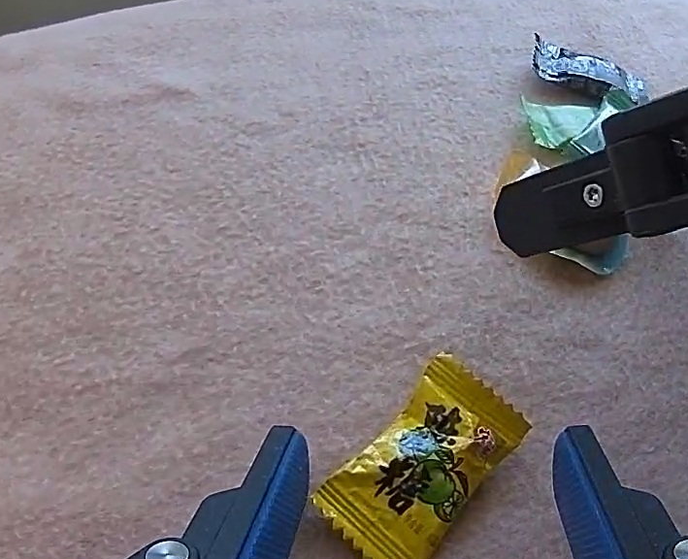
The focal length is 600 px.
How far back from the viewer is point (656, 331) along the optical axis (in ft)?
0.498

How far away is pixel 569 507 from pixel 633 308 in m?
0.078

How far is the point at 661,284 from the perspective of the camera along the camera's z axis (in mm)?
162

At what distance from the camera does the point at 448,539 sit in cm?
11.9

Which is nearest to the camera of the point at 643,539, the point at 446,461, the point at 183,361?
the point at 643,539

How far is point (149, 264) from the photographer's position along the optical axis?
160 mm

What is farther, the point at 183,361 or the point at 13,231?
the point at 13,231

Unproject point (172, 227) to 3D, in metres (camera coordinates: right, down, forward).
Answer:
(-0.050, -0.015, 0.168)

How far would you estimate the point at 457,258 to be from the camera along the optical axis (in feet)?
0.540

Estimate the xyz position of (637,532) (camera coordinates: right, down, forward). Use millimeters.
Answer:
(43, 39, 77)

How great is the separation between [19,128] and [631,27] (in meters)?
0.273

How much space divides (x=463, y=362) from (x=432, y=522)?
0.043m

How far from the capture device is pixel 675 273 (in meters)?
0.165

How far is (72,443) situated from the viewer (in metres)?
0.130

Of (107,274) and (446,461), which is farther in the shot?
(107,274)

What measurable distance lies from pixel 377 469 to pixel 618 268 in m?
0.097

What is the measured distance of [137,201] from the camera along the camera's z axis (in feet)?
0.567

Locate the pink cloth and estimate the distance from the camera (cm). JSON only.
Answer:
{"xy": [54, 272], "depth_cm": 15.7}

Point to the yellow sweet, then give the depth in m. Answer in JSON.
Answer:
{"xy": [422, 469], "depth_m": 0.121}
